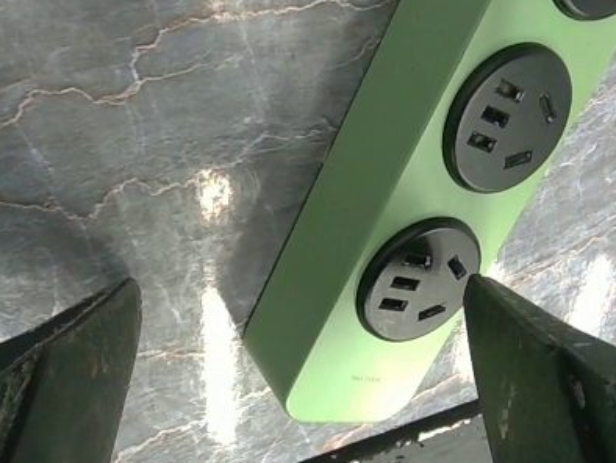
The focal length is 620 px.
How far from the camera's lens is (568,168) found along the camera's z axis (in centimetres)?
20.8

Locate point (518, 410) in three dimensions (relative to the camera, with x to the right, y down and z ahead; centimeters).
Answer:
(3.8, 3.2, 11.1)

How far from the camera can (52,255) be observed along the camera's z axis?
14.1 cm

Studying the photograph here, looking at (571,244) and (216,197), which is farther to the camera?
(571,244)

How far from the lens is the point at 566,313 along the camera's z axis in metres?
0.255

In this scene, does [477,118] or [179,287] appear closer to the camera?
[477,118]

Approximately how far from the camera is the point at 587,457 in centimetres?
8.4

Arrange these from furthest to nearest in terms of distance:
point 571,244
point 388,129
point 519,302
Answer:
point 571,244 → point 388,129 → point 519,302

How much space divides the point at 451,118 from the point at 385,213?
1.01 inches

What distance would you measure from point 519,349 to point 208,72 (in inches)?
3.40

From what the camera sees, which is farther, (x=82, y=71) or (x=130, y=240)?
(x=130, y=240)

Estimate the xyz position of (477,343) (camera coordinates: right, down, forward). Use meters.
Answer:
(0.038, 0.025, 0.137)

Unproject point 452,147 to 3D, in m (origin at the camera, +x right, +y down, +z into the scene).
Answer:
(0.032, -0.019, 0.137)

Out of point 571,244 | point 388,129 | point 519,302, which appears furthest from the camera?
point 571,244

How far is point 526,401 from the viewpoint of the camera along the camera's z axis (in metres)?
0.107

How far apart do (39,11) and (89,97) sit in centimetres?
1.9

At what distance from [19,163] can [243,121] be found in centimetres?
5.0

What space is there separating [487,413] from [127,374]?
3.11 inches

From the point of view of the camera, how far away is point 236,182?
0.502 feet

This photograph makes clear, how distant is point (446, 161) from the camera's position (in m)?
0.140

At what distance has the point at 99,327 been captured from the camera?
0.395ft

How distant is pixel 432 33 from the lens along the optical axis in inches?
5.35

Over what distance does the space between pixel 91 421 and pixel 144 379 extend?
5.6cm
